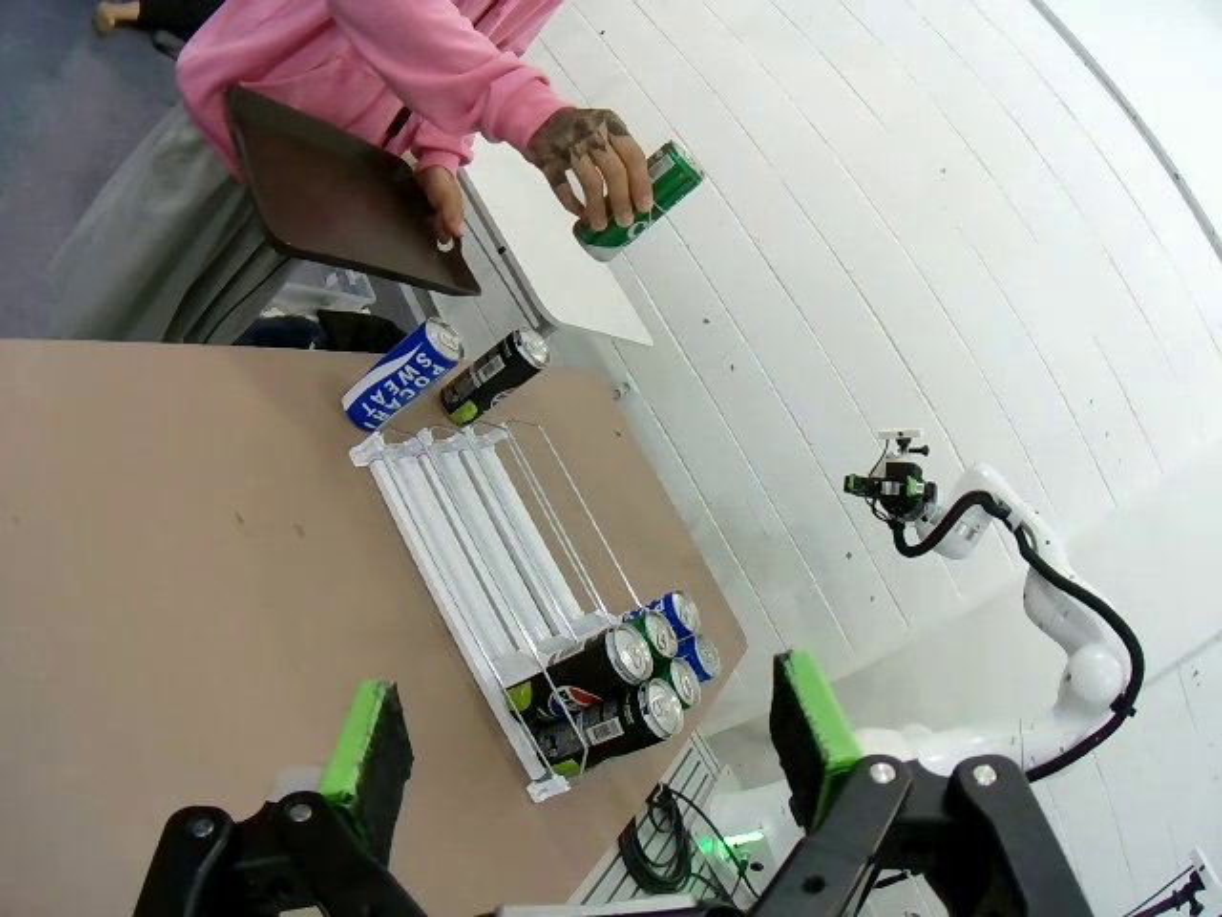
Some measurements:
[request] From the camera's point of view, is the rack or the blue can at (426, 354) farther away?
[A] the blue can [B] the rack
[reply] [B] the rack
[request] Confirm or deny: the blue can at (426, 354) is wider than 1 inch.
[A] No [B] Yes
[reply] [B] Yes
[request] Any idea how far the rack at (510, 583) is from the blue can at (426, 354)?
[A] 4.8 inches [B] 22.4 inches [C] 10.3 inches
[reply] [C] 10.3 inches
